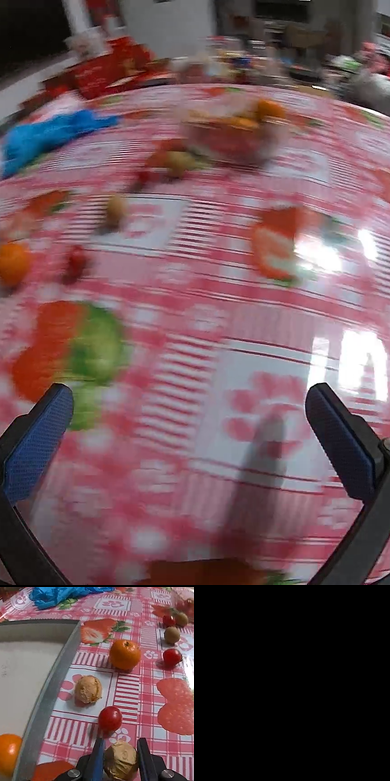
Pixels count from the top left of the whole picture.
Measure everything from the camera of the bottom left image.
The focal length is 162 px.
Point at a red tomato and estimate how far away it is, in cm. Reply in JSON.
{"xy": [110, 718], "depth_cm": 13.5}
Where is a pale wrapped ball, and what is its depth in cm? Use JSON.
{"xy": [88, 689], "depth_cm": 14.8}
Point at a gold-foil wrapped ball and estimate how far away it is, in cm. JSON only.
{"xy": [121, 763], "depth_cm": 9.6}
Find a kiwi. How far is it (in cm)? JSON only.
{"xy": [171, 635], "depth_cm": 22.1}
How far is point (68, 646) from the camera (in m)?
0.17
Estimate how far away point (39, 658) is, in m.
0.19
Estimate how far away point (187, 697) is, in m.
0.18
